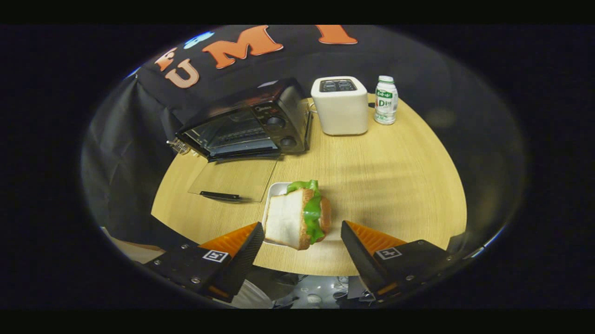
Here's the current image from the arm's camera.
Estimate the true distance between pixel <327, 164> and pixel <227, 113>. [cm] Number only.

26.2

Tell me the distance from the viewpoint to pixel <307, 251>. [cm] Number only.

24.8

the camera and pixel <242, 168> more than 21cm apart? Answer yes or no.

Yes.

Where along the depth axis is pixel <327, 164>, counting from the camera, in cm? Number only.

35.4

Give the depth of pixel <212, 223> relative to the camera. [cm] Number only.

33.1

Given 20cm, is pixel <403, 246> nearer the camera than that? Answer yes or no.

Yes.

